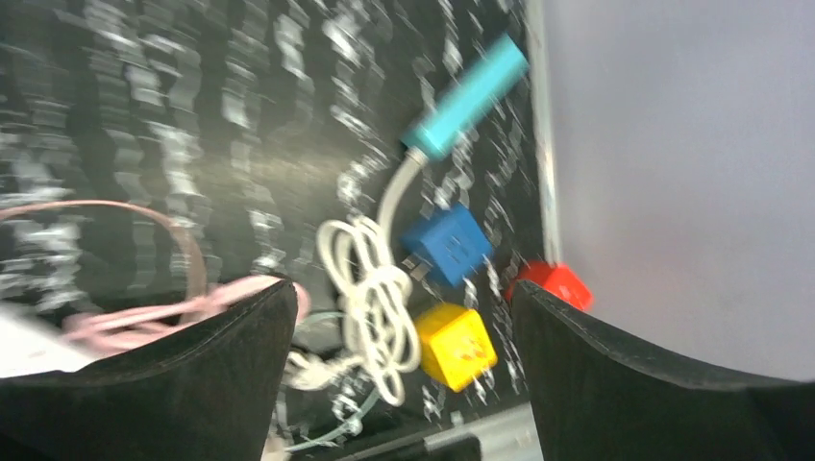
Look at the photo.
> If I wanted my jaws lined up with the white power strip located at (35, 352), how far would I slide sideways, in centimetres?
24.1 left
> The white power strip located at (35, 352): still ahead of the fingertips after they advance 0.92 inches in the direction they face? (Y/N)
Y
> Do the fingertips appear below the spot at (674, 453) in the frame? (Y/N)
N
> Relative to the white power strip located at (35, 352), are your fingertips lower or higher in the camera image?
higher
